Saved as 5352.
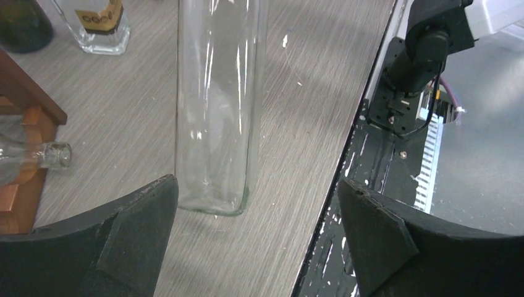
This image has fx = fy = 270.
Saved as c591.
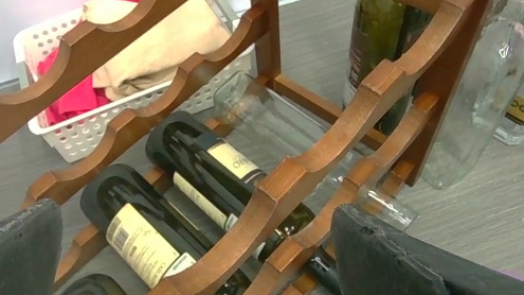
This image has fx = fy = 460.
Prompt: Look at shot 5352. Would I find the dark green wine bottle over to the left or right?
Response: Left

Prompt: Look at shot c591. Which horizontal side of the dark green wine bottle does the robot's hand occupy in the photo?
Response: Right

